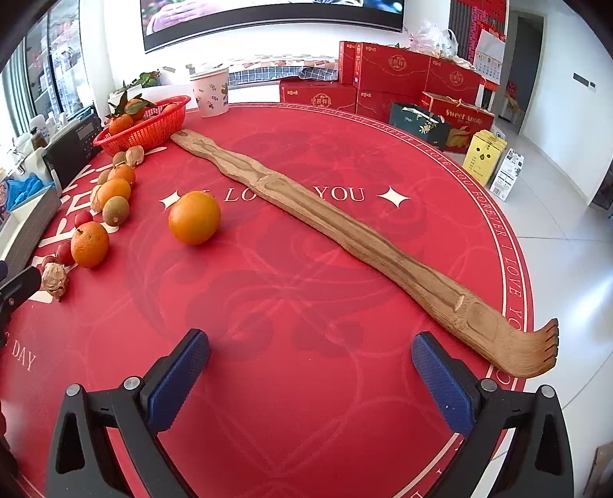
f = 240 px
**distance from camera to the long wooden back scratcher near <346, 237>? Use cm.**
14.8

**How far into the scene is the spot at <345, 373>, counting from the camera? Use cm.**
10.2

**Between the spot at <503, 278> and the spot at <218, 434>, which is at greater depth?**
spot at <503, 278>

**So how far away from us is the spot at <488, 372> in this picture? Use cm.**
9.3

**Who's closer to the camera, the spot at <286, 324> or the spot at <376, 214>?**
spot at <286, 324>

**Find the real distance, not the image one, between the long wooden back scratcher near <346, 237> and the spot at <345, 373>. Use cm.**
8.0

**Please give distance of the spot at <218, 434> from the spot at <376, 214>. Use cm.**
17.0

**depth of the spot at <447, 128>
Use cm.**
91.7

